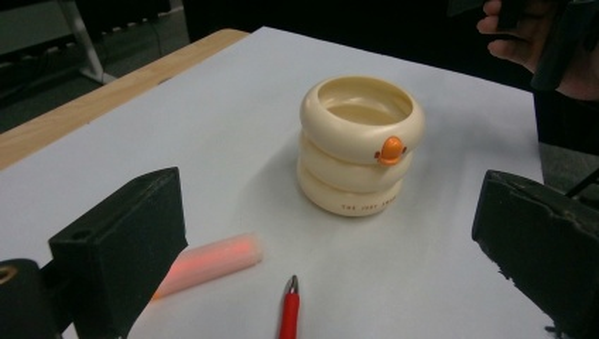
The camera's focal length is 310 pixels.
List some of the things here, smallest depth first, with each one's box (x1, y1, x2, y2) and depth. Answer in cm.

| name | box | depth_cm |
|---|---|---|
| red pen | [278, 275, 300, 339] | 21.1 |
| cream duck cup | [297, 76, 425, 216] | 22.2 |
| translucent pink tube | [154, 233, 263, 299] | 22.8 |

